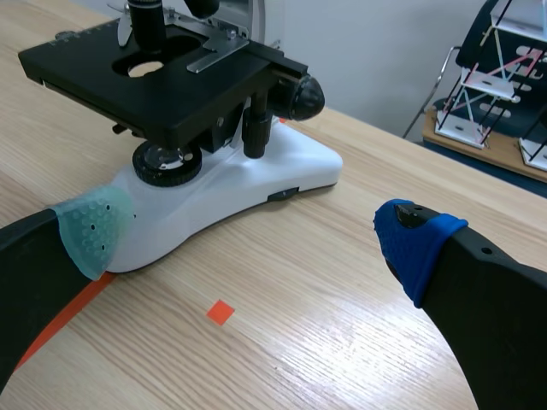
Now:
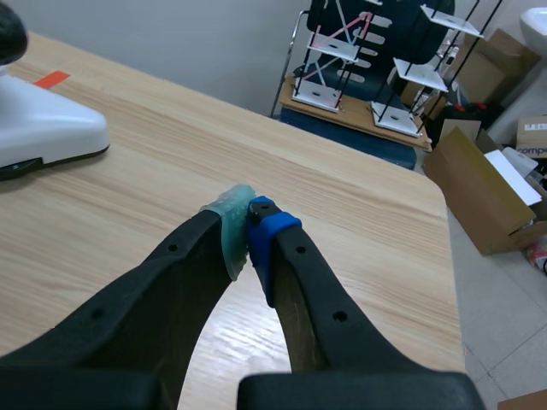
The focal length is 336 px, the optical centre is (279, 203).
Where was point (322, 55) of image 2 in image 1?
[468, 89]
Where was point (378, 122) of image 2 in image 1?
[528, 161]
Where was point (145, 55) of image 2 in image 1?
hidden
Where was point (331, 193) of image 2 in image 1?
[528, 241]
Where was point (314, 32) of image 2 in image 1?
[469, 69]
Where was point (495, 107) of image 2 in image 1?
out of view
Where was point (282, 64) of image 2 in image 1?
[424, 97]
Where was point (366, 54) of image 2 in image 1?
[518, 89]
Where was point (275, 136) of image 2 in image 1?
[466, 180]
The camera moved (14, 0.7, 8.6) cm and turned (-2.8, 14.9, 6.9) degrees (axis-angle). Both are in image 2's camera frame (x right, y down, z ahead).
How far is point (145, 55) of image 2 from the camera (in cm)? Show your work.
In image 1: hidden, so can't triangulate
Depth: about 118.2 cm
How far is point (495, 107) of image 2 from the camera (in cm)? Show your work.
In image 1: out of view, so can't triangulate
Depth: about 166.7 cm
